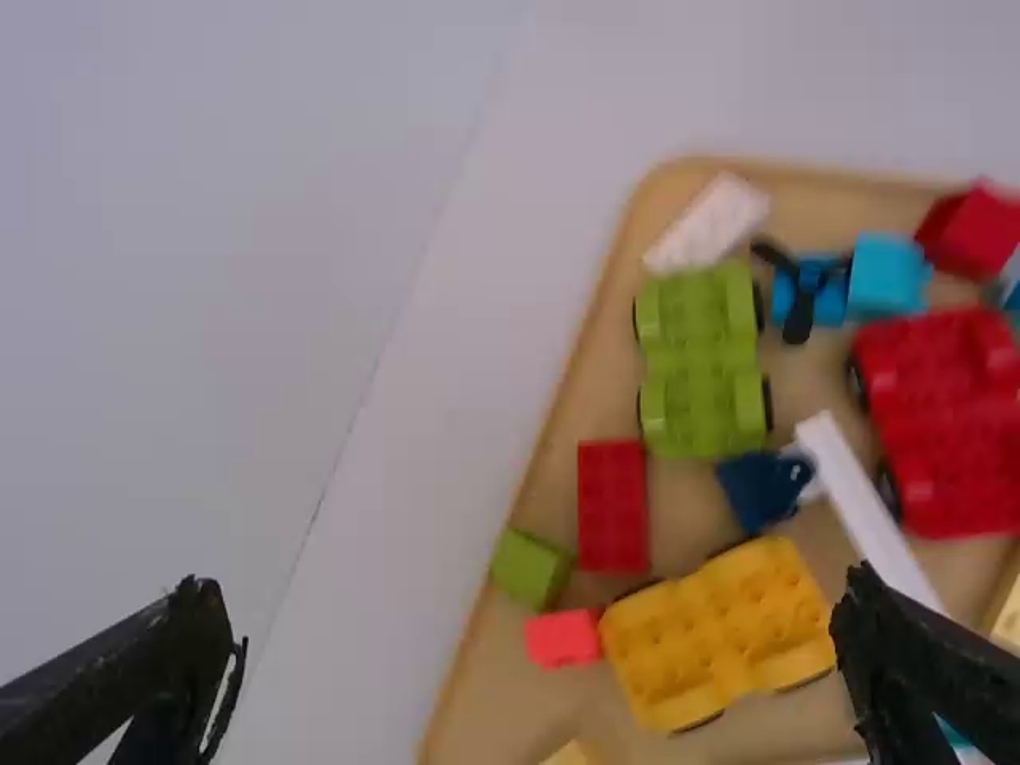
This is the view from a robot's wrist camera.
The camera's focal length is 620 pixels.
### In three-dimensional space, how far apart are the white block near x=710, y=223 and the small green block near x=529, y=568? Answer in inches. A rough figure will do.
6 in

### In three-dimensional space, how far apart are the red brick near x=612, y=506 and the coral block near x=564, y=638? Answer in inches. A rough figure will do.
2 in

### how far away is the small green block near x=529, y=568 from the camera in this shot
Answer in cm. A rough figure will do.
26 cm

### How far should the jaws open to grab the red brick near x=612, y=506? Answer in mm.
29 mm

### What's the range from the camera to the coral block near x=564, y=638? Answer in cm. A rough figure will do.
24 cm

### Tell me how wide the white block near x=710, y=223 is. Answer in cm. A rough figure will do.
3 cm

